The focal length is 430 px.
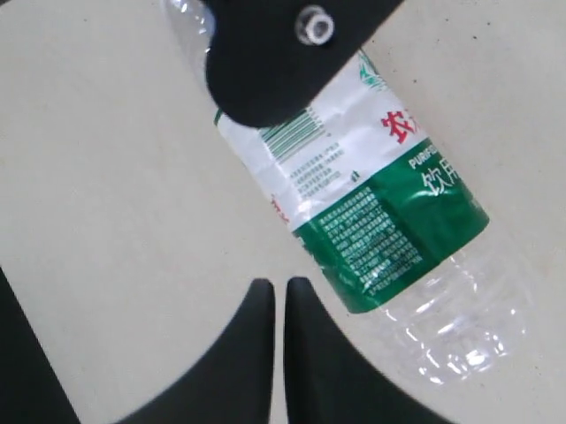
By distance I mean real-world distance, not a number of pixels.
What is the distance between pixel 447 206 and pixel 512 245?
6.8 cm

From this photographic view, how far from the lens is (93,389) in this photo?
24.6 cm

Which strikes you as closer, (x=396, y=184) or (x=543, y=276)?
(x=396, y=184)

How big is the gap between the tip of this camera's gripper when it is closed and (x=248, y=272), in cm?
10.4

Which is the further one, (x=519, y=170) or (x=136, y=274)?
(x=136, y=274)

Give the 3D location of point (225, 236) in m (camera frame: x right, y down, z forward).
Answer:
(-0.029, 0.022, 0.224)

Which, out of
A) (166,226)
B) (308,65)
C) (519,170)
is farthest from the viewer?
(166,226)

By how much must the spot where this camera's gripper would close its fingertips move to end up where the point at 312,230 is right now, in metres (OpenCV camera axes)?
(0.011, -0.019, 0.032)

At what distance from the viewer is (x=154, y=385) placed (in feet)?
0.780

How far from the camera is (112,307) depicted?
9.48 inches

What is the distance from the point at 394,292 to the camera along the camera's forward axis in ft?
0.485

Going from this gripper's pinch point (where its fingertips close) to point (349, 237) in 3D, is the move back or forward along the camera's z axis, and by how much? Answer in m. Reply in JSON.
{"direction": "forward", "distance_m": 0.028}

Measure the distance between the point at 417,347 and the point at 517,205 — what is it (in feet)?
0.260

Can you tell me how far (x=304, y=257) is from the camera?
215mm

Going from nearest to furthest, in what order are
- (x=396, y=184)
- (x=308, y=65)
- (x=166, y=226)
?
1. (x=308, y=65)
2. (x=396, y=184)
3. (x=166, y=226)

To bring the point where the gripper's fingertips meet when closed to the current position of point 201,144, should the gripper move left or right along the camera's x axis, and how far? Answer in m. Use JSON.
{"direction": "left", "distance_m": 0.041}

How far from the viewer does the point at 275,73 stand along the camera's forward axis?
0.079m

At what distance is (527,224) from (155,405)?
18.1 centimetres

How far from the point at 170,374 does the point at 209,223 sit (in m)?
0.085

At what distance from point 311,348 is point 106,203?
0.616 ft

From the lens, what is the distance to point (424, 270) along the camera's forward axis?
146 millimetres

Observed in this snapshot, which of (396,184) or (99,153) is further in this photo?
(99,153)

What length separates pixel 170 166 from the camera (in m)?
0.229

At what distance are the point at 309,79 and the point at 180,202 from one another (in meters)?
0.162

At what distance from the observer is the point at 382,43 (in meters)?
0.201

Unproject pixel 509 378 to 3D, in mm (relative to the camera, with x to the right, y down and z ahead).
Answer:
(102, 83, 198)

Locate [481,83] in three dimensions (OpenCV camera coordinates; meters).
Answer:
(0.088, -0.049, 0.193)
